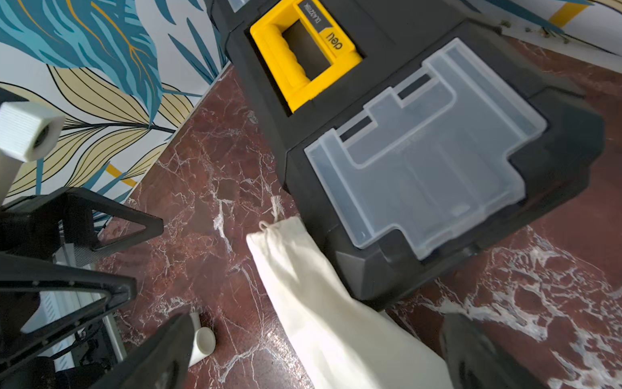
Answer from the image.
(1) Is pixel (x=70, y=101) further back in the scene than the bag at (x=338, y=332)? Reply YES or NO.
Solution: YES
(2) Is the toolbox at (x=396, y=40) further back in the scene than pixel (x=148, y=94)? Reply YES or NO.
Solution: NO
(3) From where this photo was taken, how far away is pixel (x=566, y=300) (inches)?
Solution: 10.4 in
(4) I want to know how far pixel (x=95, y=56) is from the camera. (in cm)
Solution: 45.7 cm
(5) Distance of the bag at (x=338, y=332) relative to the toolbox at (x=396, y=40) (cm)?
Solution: 19.5 cm
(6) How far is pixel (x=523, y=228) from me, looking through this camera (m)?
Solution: 0.290 m
